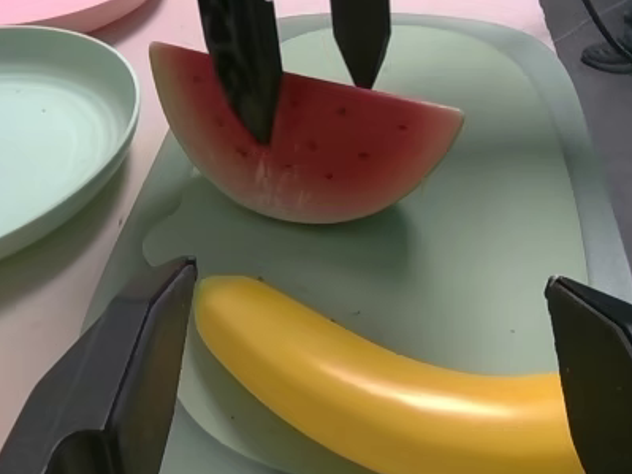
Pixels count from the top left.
Operator: closest to cam between point (460, 297) and point (262, 466)?
[a] point (262, 466)
[b] point (460, 297)
Robot: a
Operator: Measure the straight-line distance from point (460, 297) to point (411, 197).
[a] 6.2 cm
[b] 10.1 cm
[c] 3.9 cm
[d] 2.4 cm
Robot: a
Operator: How far away does point (411, 197) sit from the point where this was shot?
[a] 29.2 cm
[b] 18.5 cm
Robot: a
Operator: What is the depth value of point (78, 67)?
[a] 36.2 cm
[b] 67.3 cm
Robot: a
Operator: how far away is point (255, 167) from the camera in this shot
[a] 98.9 cm
[b] 26.9 cm
[c] 51.6 cm
Robot: b
Operator: Hey, which is nearer the camera, point (444, 95) or point (141, 267)?
[a] point (444, 95)
[b] point (141, 267)
Robot: b
